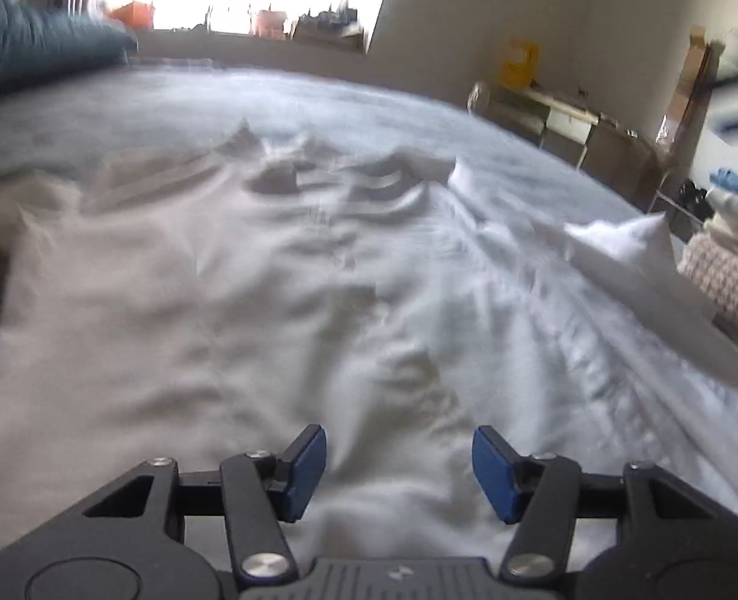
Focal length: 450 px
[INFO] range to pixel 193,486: 8.4 centimetres
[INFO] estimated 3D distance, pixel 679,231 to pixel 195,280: 188.5 centimetres
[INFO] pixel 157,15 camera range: 183.1 centimetres
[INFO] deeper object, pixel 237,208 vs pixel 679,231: Pixel 679,231
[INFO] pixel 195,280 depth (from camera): 24.7 centimetres
